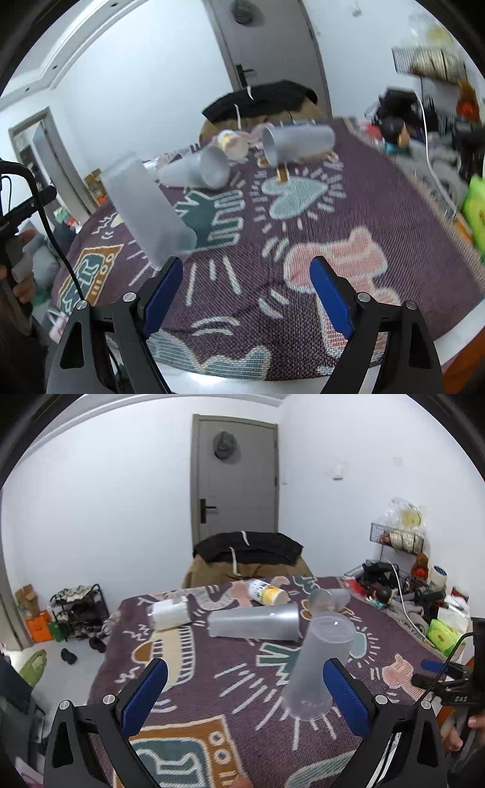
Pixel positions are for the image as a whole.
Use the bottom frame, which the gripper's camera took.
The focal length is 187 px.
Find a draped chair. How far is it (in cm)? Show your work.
Location: (248, 557)
Endpoints: (191, 561), (301, 551)
Apparent span = √((301 - 191)² + (561 - 551)²) = 110 px
Real span ≈ 48.7 cm
Depth = focal length · real span / apparent span = 187 · 48.7 / 110 = 82.8 cm
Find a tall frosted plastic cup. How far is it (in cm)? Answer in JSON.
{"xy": [318, 664], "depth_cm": 19.5}
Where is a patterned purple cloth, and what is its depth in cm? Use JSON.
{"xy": [236, 684], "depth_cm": 30.3}
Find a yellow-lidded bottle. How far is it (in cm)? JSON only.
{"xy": [266, 592], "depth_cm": 50.7}
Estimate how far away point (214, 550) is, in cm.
77.7
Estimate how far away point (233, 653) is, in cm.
37.3
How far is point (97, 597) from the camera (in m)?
1.473
